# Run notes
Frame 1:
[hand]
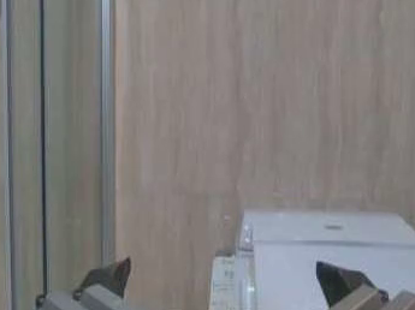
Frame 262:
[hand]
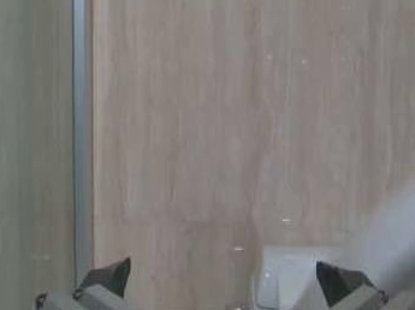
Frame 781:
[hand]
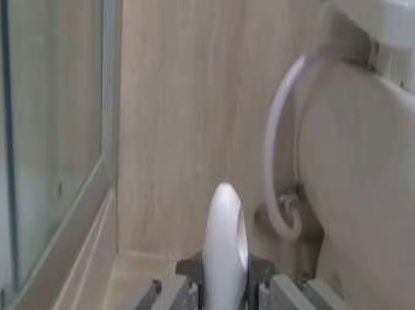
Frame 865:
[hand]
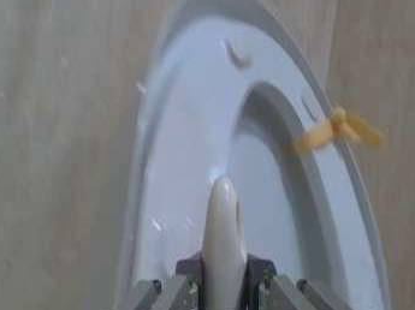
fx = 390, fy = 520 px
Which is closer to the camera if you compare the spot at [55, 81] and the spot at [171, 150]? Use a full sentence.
Of the spot at [55, 81] and the spot at [171, 150], the camera is closer to the spot at [171, 150].

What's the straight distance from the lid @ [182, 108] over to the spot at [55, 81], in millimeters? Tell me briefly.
The lid @ [182, 108] and the spot at [55, 81] are 282 mm apart.

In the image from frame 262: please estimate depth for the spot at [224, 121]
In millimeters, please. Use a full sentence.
In camera coordinates, the spot at [224, 121] has a depth of 772 mm.

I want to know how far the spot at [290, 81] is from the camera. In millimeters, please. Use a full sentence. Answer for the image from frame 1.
Relative to the camera, the spot at [290, 81] sits at a depth of 1012 mm.

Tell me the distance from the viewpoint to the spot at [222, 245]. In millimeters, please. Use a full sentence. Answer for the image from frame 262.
Measured from the camera, the spot at [222, 245] is 767 mm away.

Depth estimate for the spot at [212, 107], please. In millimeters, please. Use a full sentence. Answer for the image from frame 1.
Measured from the camera, the spot at [212, 107] is 1020 mm away.

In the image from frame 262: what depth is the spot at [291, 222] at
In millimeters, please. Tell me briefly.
The depth of the spot at [291, 222] is 764 mm.

